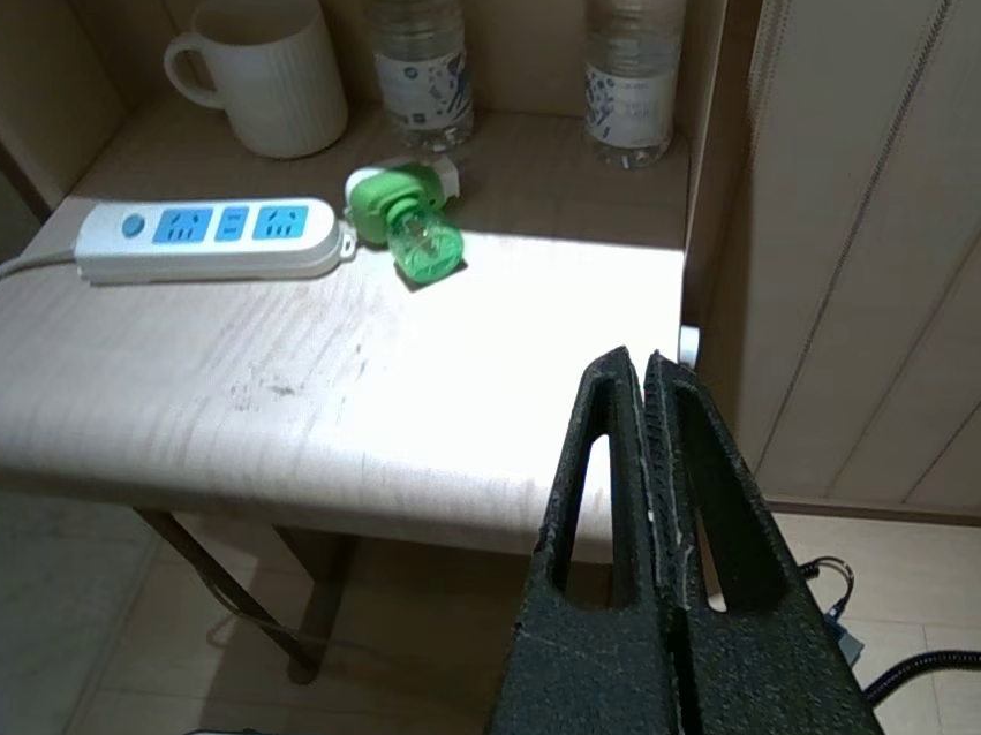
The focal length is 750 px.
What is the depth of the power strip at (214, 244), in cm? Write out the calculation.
Real span ≈ 5.7 cm
Edge pixels: (213, 201), (215, 279)
Apparent span = √((215 - 213)² + (279 - 201)²) = 78 px
Depth = focal length · real span / apparent span = 750 · 5.7 / 78 = 54.8 cm
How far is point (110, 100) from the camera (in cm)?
59.3
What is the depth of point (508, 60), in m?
0.582
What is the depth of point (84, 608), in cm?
108.4
